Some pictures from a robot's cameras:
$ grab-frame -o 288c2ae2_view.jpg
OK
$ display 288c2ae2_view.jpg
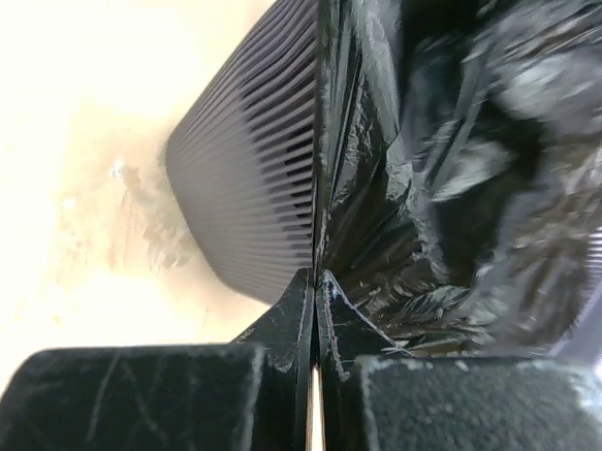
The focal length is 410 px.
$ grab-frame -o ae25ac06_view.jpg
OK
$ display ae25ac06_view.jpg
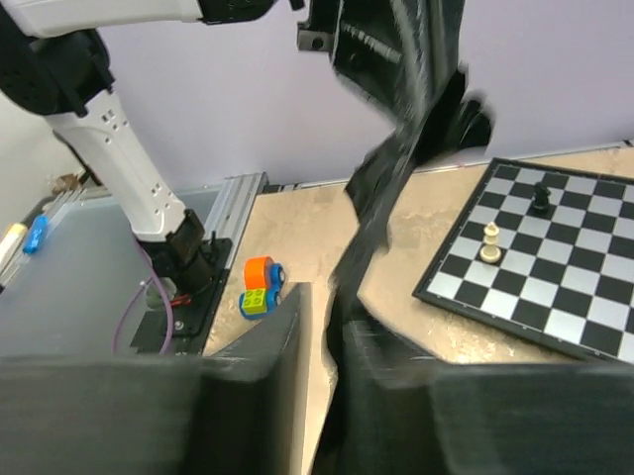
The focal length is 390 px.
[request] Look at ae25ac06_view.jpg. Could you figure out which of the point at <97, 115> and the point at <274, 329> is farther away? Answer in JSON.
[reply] {"estimate": "point at <97, 115>"}
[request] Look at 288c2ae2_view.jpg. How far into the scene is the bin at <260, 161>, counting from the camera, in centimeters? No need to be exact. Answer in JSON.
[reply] {"estimate_cm": 23}
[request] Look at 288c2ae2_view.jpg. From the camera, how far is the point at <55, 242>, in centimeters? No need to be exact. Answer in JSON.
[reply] {"estimate_cm": 34}
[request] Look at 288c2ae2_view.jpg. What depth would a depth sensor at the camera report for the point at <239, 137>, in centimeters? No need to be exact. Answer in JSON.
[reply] {"estimate_cm": 24}
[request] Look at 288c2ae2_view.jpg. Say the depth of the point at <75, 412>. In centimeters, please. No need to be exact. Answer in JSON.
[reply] {"estimate_cm": 3}
